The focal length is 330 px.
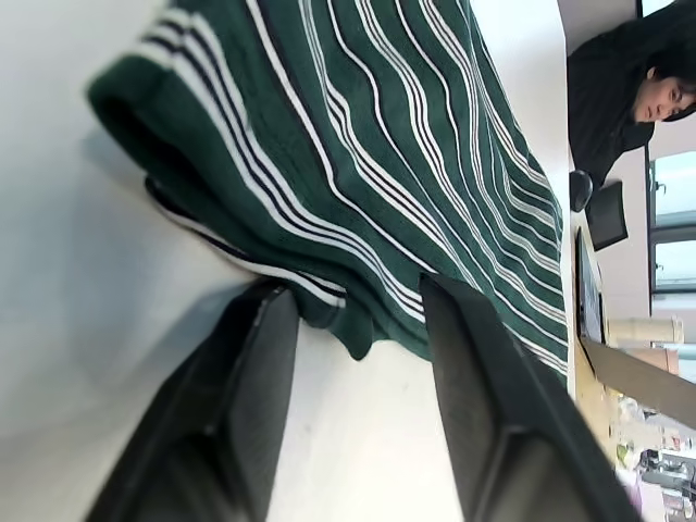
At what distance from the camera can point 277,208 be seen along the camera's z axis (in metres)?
0.087

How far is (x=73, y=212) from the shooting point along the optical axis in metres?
0.063

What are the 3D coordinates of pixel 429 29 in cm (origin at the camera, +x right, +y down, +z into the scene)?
(3.8, -12.1, 16.1)

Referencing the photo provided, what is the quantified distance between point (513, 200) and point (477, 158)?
7.3 cm

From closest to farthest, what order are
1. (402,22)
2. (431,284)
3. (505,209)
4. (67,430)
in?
(67,430) → (431,284) → (402,22) → (505,209)

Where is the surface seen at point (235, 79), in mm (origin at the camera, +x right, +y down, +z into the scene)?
(-30, -51, 85)

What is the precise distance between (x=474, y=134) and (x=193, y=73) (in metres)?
0.173

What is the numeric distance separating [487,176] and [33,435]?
0.789 ft

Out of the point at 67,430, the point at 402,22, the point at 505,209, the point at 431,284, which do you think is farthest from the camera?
the point at 505,209

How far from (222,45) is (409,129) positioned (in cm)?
8.5

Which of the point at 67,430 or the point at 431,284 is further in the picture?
the point at 431,284

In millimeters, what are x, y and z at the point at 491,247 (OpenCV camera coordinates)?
(91, -20, 215)

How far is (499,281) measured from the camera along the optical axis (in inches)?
8.71

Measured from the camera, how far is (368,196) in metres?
0.117

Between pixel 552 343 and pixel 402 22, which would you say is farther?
pixel 552 343

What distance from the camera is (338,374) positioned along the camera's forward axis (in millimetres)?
108

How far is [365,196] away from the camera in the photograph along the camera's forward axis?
11.6 cm

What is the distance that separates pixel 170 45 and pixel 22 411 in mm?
80

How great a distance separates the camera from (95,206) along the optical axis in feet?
0.215

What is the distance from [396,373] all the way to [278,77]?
10.8 centimetres

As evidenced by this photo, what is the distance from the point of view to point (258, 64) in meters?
0.087

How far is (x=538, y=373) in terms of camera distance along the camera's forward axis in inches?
2.46

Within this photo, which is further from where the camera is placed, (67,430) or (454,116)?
(454,116)
